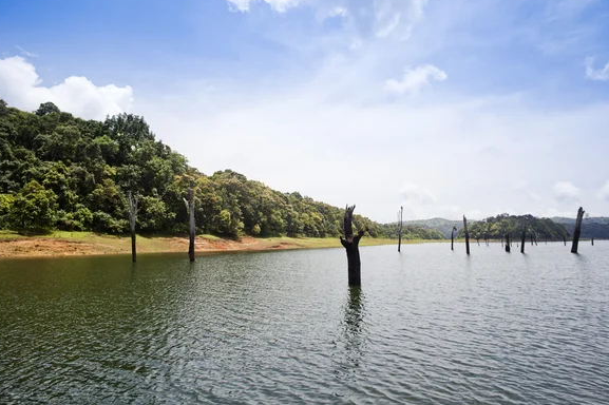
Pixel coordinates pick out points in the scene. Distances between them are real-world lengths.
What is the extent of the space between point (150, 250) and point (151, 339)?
204ft

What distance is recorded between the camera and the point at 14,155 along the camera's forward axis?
257 ft

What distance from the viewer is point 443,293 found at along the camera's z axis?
87.5 feet

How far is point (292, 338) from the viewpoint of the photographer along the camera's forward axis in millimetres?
15434

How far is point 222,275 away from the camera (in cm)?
3628

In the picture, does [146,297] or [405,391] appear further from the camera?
[146,297]

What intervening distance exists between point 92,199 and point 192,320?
244ft

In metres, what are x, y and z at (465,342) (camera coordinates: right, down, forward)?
(6.87, 5.97, 14.82)

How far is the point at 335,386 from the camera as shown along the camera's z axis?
415 inches

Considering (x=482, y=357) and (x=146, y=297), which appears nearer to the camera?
(x=482, y=357)

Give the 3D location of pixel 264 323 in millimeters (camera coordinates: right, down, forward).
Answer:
(-2090, 6288, 17955)

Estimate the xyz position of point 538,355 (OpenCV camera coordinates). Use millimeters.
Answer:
(8799, 5779, 13101)

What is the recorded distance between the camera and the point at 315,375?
11320 millimetres

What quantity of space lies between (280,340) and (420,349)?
585cm

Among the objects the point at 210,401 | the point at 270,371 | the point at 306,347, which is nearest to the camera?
the point at 210,401

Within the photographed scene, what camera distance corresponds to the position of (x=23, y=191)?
65.0m

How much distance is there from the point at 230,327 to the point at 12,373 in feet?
27.4

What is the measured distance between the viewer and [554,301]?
23051mm

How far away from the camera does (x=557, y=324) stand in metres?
17.4

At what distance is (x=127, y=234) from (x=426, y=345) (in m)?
77.3

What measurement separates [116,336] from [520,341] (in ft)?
57.7

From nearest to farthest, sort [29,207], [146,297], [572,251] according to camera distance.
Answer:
[146,297], [29,207], [572,251]

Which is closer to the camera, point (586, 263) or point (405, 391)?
point (405, 391)
